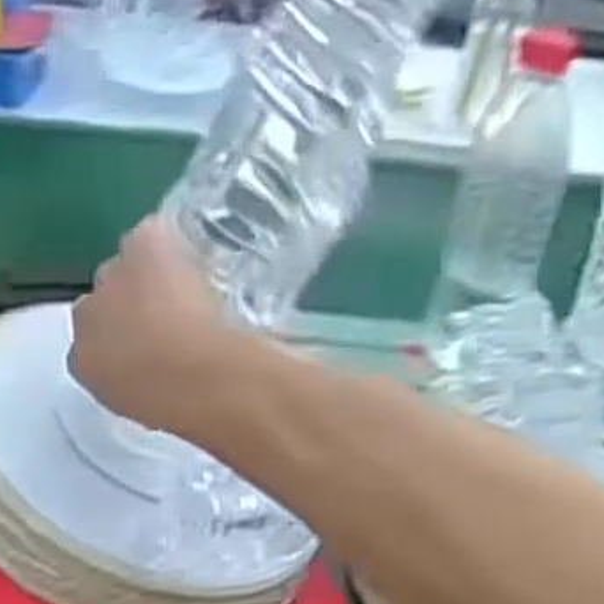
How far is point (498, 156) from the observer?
77.7cm

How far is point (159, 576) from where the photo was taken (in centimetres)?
53.8

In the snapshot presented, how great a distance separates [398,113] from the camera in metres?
1.31

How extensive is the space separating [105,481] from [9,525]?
4.9 centimetres

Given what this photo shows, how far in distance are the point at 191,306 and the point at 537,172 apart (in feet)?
1.29

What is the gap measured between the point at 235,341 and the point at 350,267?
56.4cm

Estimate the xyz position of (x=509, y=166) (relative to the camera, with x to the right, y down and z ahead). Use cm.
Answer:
(13.3, -8.6, 77.9)

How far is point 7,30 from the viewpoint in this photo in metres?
1.15

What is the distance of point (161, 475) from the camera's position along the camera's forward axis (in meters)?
0.56

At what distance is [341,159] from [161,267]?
92mm

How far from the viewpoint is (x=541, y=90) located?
761 millimetres

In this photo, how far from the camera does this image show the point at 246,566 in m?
0.53

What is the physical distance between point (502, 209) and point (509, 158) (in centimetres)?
3.6

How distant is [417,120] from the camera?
1.29 meters

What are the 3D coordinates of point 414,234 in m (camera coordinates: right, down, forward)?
(0.087, -0.052, 0.935)

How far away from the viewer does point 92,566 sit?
1.774 feet

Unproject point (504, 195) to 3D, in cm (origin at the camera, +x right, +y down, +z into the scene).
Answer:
(13.2, -6.9, 79.3)
